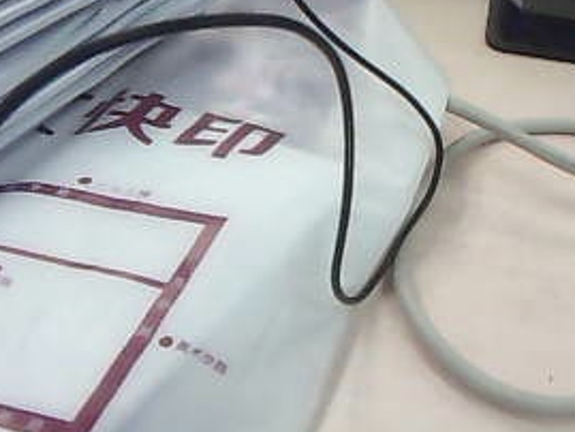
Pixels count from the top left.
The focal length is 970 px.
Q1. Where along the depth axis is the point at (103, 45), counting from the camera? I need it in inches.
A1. roughly 14.4 in

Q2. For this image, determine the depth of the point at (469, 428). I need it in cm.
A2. roughly 29.9 cm

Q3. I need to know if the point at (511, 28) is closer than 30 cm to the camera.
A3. no

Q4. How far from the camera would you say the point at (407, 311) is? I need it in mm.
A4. roughly 339 mm

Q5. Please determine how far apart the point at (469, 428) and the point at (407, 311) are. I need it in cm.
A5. roughly 5.3 cm

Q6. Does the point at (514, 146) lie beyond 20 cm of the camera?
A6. yes

